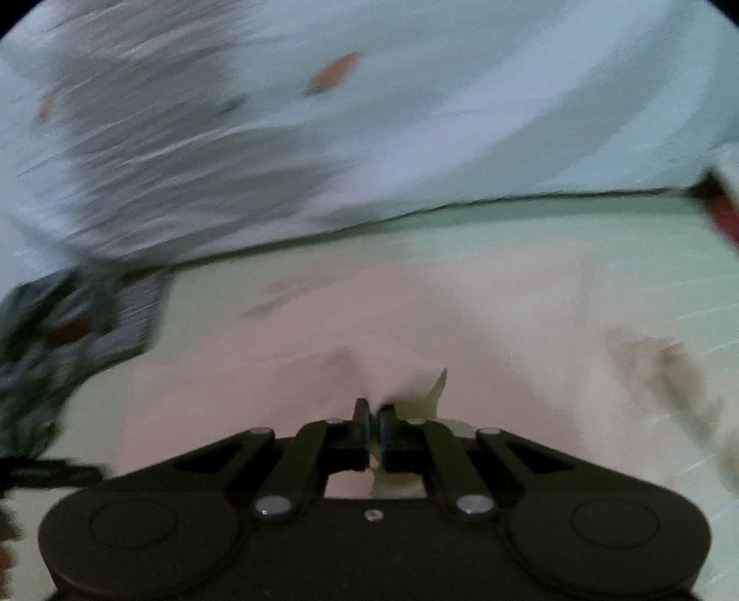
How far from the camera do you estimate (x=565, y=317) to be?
265 millimetres

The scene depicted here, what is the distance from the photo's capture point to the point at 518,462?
6.8cm

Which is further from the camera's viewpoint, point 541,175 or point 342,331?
point 541,175

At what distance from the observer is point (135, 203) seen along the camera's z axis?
39.1 centimetres

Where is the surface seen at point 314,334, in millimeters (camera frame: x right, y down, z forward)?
(-57, 14, 310)

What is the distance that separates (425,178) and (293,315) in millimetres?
215

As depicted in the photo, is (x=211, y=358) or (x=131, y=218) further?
(x=131, y=218)

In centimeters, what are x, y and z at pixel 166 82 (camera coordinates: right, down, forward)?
(-25.1, -28.2, 27.9)

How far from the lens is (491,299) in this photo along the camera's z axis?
298mm

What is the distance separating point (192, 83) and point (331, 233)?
0.891 ft

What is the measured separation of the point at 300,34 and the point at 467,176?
0.25 metres

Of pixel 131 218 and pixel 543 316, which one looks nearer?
pixel 543 316

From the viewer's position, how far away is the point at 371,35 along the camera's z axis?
0.26 metres

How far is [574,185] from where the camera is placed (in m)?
0.37

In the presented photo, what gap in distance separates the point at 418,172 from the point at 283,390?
0.28 meters

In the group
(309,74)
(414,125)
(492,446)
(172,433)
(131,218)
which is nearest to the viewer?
(492,446)

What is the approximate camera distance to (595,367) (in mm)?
224

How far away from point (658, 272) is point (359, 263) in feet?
1.13

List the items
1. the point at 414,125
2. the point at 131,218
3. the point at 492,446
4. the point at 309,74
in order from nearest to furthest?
the point at 492,446
the point at 309,74
the point at 414,125
the point at 131,218

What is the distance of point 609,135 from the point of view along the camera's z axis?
308mm

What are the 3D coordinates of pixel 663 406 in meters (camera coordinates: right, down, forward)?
(0.212, 0.065, 0.183)

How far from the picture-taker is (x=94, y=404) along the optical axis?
295 millimetres

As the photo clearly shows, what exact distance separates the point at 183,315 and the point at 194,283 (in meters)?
0.07
